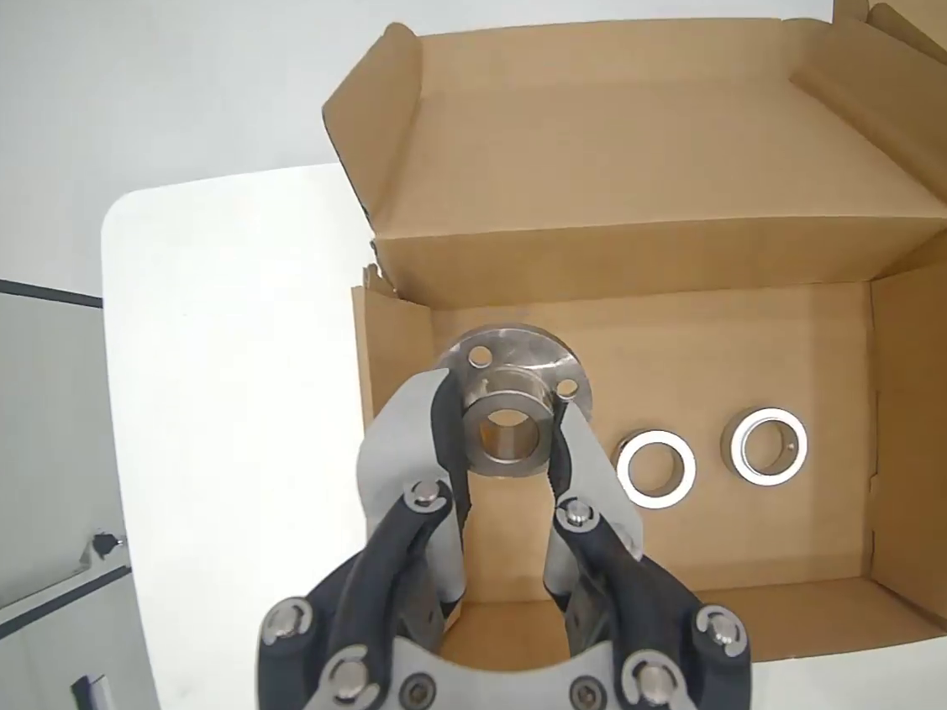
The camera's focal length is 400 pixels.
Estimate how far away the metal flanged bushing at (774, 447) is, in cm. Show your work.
Real size ≈ 5.4 cm
Edge pixels: (722, 447), (807, 447)
Size in the image = 807 − 722 = 85 px
Depth = focal length × real size / size in the image = 400 × 5.4 / 85 = 25.4 cm
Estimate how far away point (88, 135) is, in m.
0.673
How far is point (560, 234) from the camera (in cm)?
20.1
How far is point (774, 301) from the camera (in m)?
0.254
